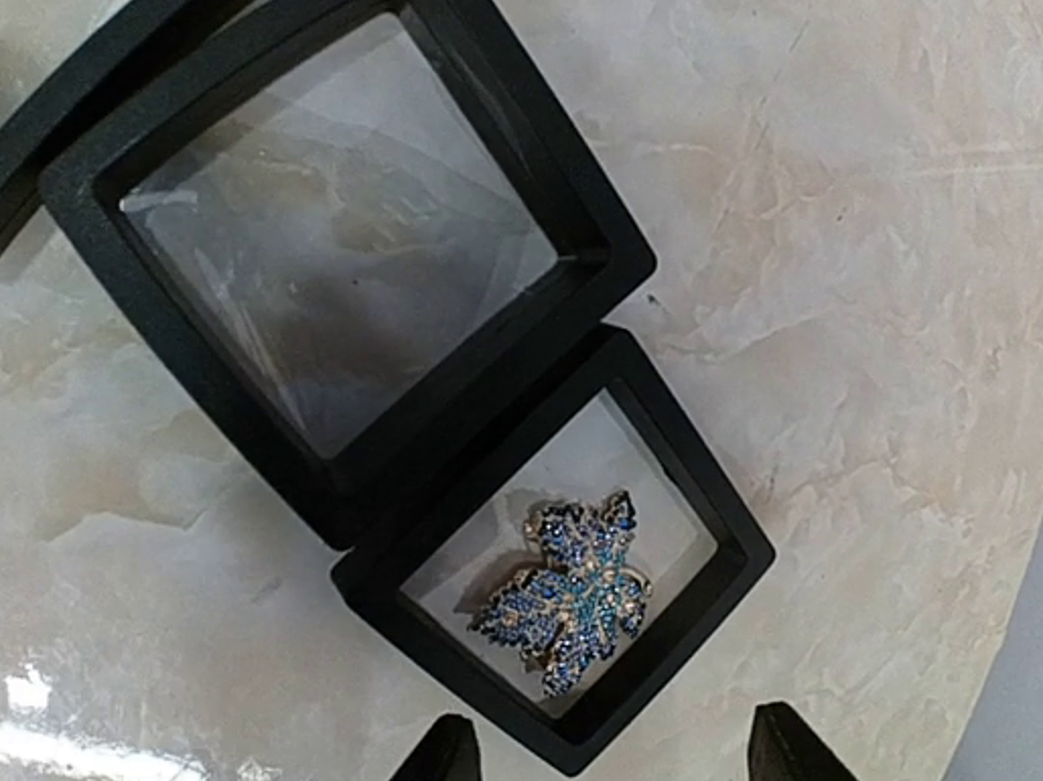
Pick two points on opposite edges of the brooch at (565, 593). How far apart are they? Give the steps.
Physical size ≈ 3.6 cm
Endpoints: (517, 648), (635, 515)
Size in pixels = √((635 − 517)² + (648 − 515)²) = 178 px
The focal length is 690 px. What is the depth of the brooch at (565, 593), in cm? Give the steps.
Depth = focal length × physical size / size in pixels = 690 × 3.6 / 178 = 14.0 cm
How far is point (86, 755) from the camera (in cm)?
9.0
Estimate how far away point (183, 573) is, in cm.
9.9
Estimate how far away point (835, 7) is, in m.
0.154
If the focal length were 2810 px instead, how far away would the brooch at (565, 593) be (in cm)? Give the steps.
Depth = focal length × physical size / size in pixels = 2810 × 3.6 / 178 = 56.8 cm
